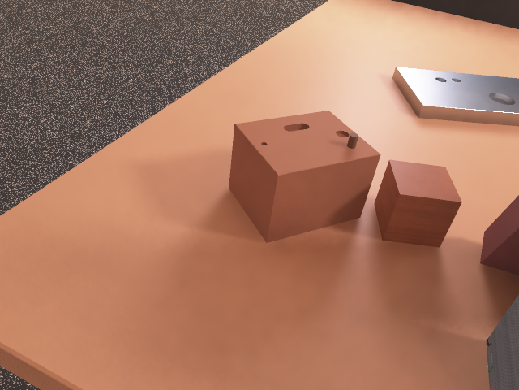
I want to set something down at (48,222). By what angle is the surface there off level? 0 degrees
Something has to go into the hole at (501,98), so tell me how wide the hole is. 1.4 inches
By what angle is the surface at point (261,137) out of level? 0 degrees
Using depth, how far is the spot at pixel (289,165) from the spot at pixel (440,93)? 14.2 inches
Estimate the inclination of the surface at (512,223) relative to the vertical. 0 degrees
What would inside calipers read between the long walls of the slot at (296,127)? 0.4 inches
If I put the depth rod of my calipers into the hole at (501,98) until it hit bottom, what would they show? 0.3 inches
